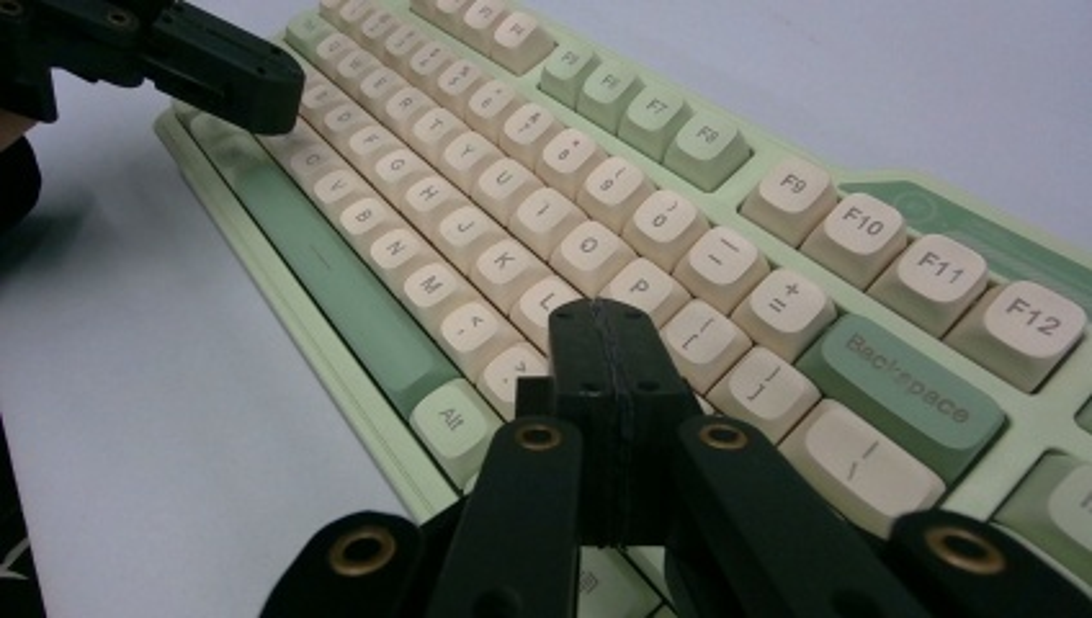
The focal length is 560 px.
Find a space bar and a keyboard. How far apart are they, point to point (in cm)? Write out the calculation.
Space bar: pixel (408, 366), depth ≈ 14.3 cm
Keyboard: pixel (498, 178), depth ≈ 17.0 cm
Gap across the image ≈ 5.8 cm
Depth gap = 17.0 - 14.3 = 2.7 cm
Straight-line distance = √(gap across the image² + depth gap²) = √(5.8² + 2.7²) = 6.4 cm
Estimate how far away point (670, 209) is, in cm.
14.7
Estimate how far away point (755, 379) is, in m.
0.123
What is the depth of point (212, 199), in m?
0.201
